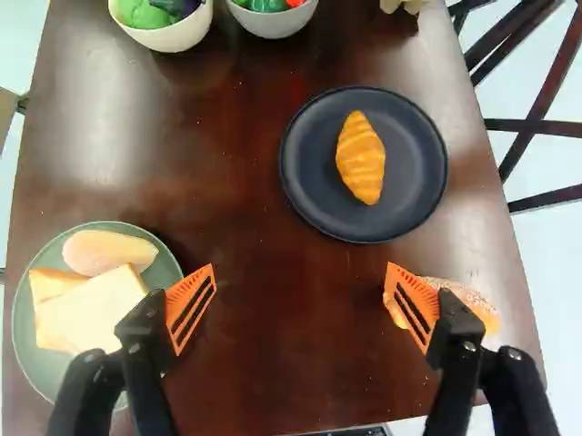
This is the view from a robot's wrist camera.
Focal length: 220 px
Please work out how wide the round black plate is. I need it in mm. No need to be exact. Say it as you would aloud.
Two hundred fifty-seven millimetres.
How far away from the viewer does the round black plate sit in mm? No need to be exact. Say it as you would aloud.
Three hundred thirty-five millimetres.
